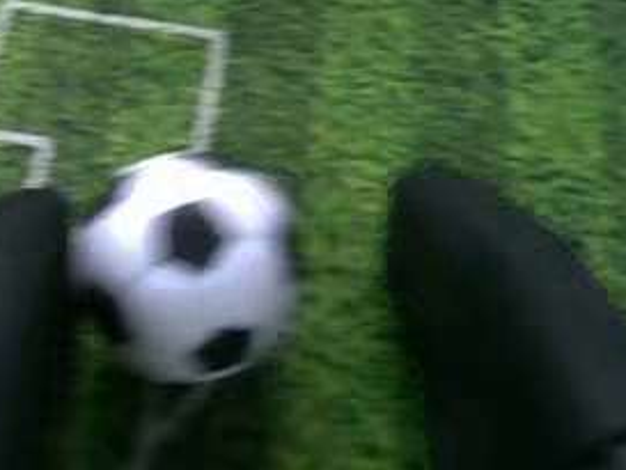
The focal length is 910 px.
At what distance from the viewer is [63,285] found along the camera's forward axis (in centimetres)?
8.4

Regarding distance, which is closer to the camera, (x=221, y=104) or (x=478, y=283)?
(x=478, y=283)

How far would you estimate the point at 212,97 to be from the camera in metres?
0.121

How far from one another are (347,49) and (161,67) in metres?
0.027

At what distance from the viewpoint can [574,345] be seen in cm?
7.0

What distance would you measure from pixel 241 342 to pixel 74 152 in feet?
0.124

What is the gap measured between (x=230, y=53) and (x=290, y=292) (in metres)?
0.047

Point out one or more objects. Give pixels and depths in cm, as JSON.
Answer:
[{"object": "soccer ball", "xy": [184, 267], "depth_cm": 8.3}]

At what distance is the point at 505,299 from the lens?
0.075 metres

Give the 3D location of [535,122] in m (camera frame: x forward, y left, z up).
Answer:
(0.127, -0.030, 0.016)

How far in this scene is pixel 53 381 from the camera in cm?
7.9

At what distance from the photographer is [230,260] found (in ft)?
0.279

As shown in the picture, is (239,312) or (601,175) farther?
(601,175)

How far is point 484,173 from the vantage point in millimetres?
122

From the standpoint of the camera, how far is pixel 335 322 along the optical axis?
0.352 feet

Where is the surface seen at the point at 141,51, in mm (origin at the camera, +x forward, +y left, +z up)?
(121, 24, 25)

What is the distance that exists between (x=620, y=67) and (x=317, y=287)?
0.191 feet

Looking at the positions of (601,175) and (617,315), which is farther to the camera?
(601,175)
